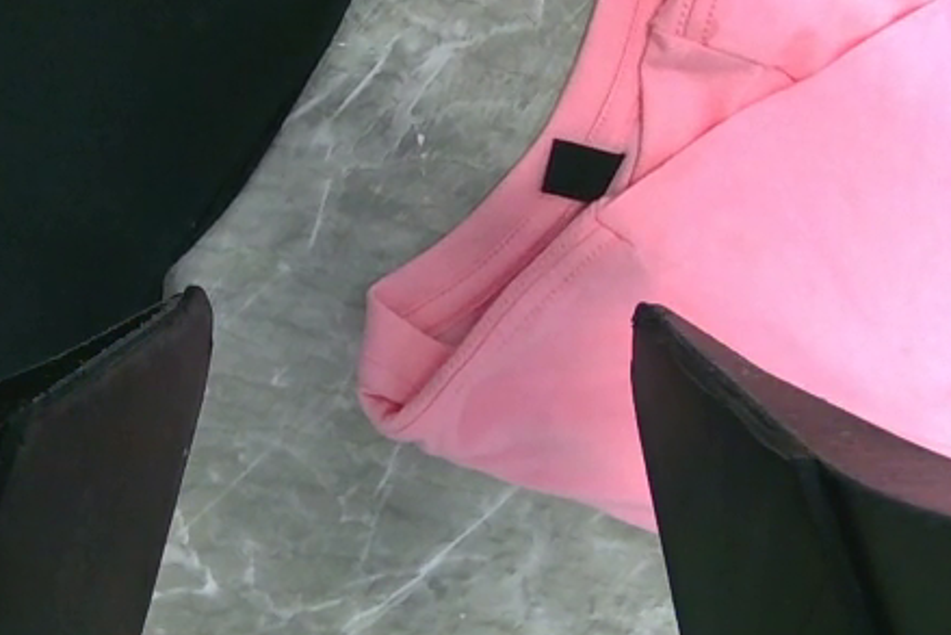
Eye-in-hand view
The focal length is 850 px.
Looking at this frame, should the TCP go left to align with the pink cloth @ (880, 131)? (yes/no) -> No.
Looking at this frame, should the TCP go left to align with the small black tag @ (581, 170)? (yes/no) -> No.
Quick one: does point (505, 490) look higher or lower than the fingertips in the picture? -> Lower.
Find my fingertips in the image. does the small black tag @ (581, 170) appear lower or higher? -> Higher.
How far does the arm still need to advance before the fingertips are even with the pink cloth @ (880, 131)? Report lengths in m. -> About 0.105 meters.
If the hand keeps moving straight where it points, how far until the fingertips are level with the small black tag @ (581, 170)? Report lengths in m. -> About 0.084 meters.
